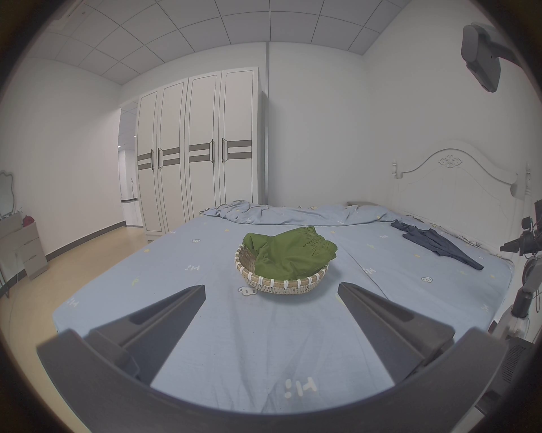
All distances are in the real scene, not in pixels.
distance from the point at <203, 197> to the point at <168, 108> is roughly 1.14 meters
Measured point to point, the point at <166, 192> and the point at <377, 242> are 1.97 meters apart.
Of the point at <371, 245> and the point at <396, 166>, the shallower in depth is the point at <371, 245>.
